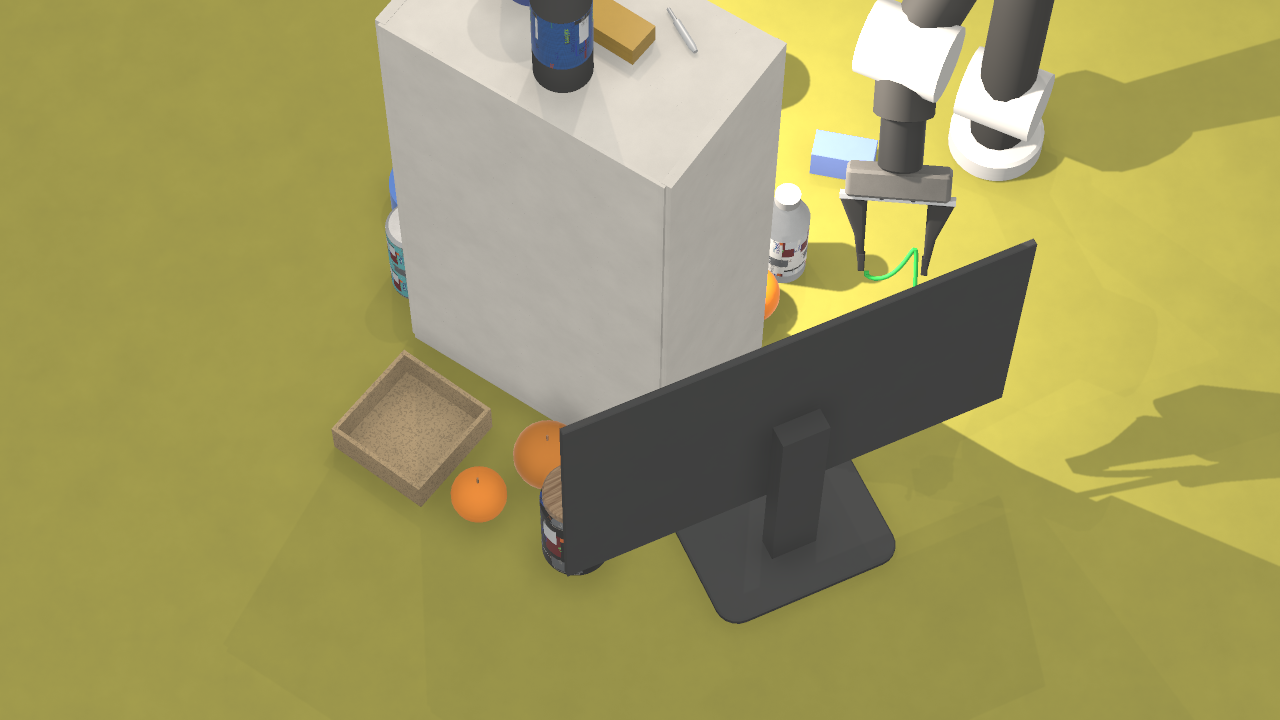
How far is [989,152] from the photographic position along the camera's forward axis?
11.786 feet

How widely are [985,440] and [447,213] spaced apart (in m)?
0.69

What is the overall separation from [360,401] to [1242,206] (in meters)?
1.08

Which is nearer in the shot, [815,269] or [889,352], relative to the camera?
[889,352]

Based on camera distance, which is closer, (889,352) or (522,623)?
(889,352)

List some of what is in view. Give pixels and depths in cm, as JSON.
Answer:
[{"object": "tray", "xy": [412, 428], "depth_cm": 344.2}, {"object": "block", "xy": [621, 30], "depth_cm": 293.1}]

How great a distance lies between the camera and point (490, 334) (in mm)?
3371

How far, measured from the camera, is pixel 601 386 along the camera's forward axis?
330.1cm

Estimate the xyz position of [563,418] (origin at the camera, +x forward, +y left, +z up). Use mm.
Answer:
(3430, 87, -67)

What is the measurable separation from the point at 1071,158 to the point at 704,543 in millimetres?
689

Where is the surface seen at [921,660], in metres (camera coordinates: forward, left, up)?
(3.307, -0.310, -0.331)

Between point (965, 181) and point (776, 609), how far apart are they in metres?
0.61

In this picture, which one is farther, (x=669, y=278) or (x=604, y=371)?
(x=604, y=371)

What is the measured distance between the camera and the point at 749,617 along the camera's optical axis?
3322mm

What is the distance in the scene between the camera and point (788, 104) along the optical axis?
3667 millimetres

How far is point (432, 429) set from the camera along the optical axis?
344.1 cm

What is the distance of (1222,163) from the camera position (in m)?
3.63

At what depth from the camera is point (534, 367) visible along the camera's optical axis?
132.62 inches
